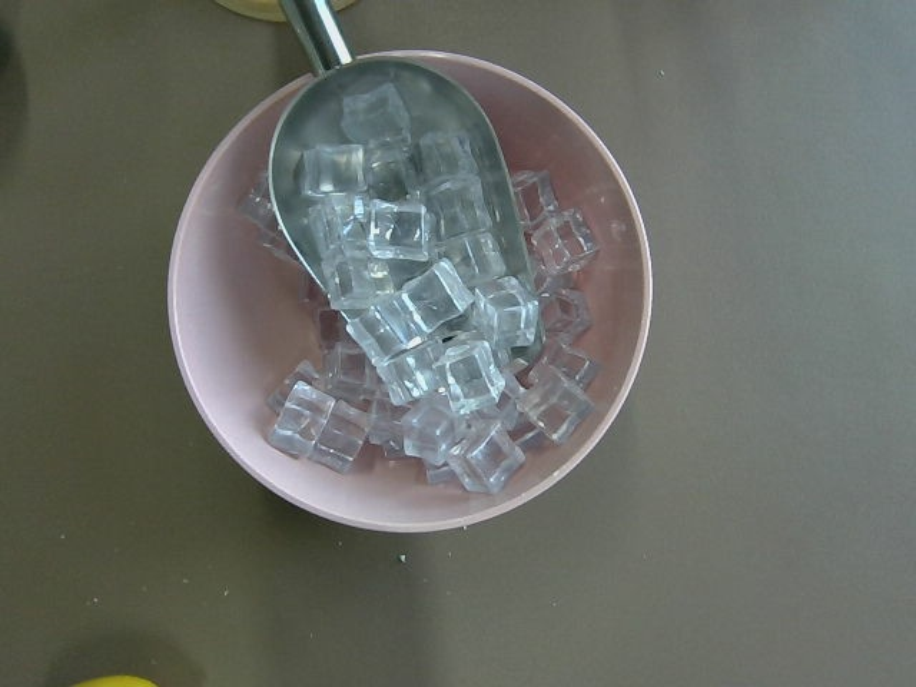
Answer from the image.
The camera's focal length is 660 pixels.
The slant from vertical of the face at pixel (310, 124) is 28°.
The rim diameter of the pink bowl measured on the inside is 190 mm.
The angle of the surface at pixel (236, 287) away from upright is 16°.
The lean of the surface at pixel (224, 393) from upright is 12°.
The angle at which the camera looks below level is 85°.
